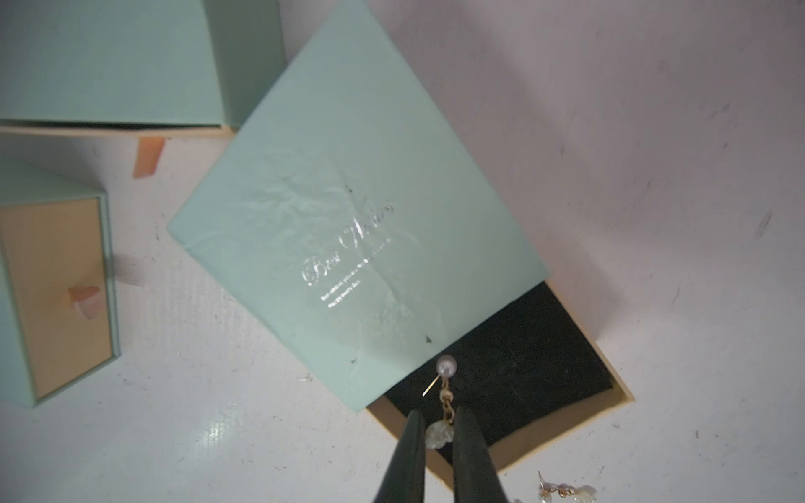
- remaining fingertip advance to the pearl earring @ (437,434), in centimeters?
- 1.5cm
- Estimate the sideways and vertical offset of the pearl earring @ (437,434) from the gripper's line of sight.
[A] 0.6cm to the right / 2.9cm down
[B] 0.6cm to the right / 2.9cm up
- [A]
